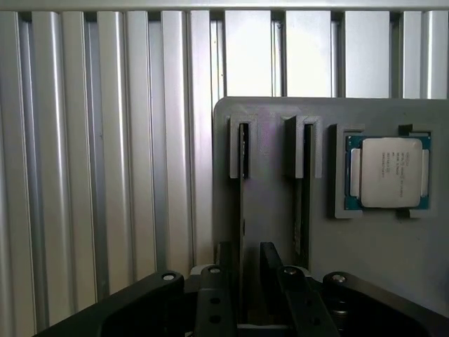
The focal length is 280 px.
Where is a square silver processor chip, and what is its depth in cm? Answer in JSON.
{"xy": [389, 173], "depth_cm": 16.4}
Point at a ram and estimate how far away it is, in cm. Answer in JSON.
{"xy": [242, 175], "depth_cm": 15.1}
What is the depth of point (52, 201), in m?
0.18
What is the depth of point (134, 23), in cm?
17.7
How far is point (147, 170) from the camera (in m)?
0.18
